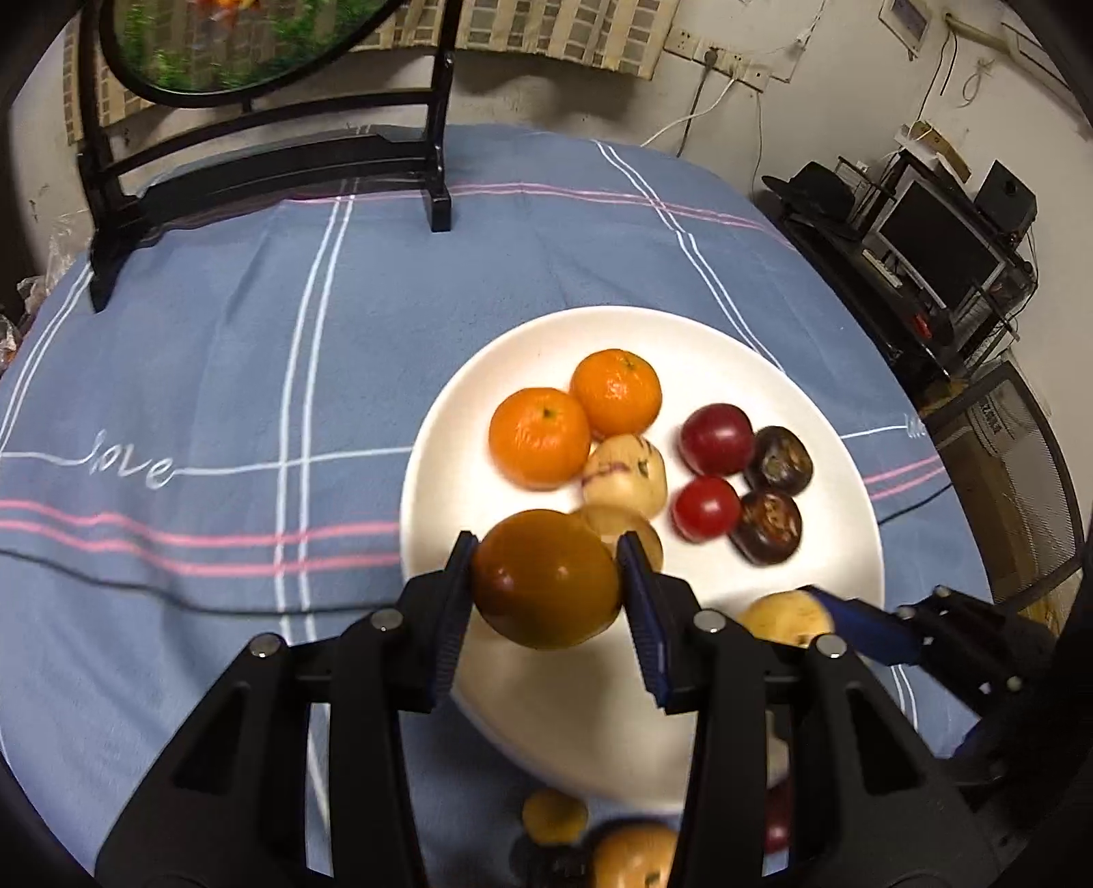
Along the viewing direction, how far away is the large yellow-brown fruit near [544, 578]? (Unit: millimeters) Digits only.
95
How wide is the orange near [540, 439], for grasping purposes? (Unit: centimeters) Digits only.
4
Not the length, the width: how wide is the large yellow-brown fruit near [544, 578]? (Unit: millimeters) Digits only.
37
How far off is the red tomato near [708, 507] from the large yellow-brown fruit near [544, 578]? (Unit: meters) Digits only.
0.11
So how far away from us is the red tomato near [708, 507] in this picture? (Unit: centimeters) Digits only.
18
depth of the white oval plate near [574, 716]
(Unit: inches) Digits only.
5
